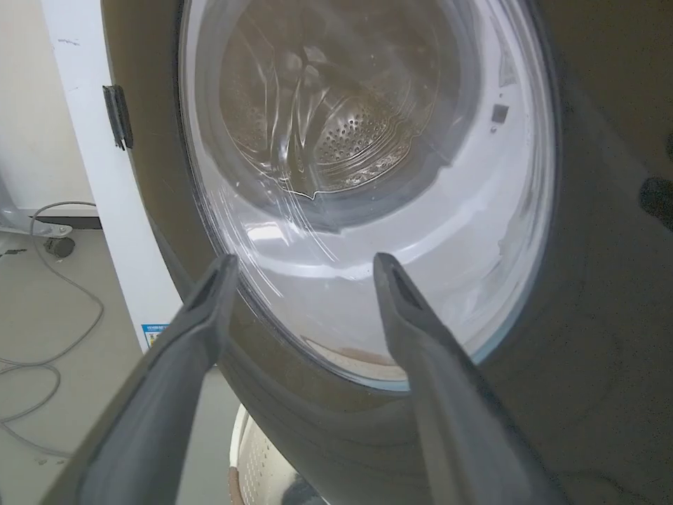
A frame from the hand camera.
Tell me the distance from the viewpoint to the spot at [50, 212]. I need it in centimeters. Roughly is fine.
91 cm
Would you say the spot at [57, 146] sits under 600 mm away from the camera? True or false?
false
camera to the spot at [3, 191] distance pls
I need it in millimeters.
819 mm
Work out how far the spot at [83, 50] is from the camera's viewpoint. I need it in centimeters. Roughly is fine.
31 cm
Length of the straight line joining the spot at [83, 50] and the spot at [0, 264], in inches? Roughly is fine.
34 in
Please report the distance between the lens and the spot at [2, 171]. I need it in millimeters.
826 mm
